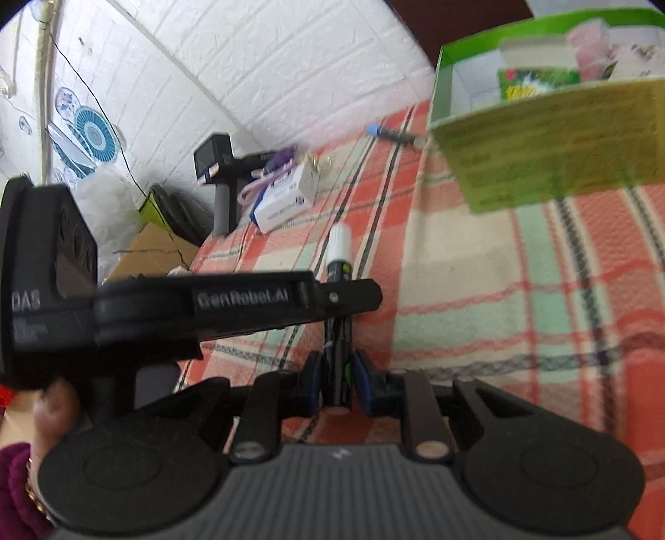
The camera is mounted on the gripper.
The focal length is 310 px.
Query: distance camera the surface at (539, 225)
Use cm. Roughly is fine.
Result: 14
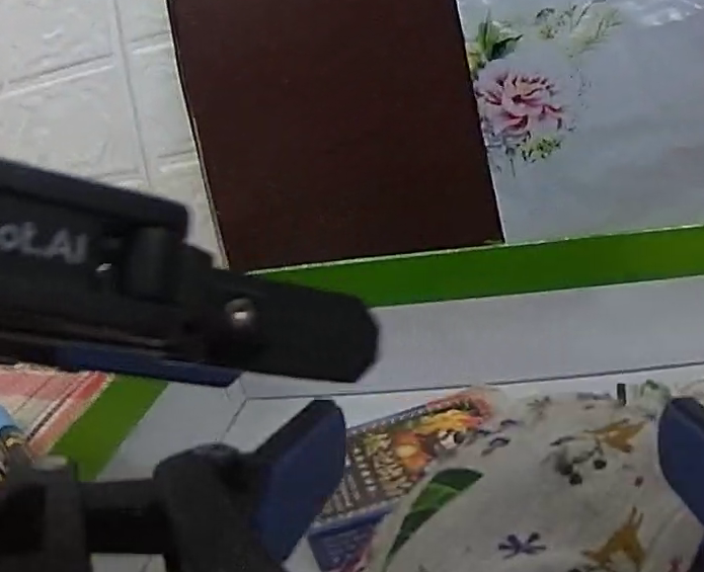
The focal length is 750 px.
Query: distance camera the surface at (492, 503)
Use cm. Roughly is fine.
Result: 19
